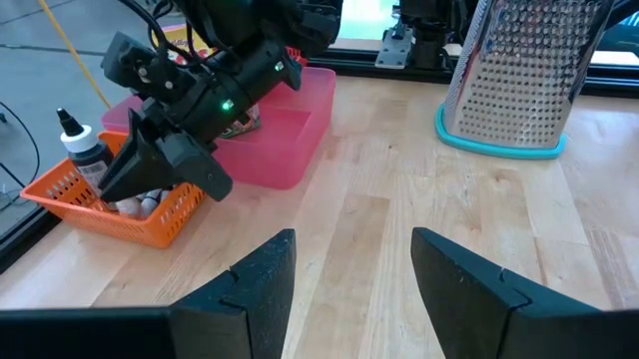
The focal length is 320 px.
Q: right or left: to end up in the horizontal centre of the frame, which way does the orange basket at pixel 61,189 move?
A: right
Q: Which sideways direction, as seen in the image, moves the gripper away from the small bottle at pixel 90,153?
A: right
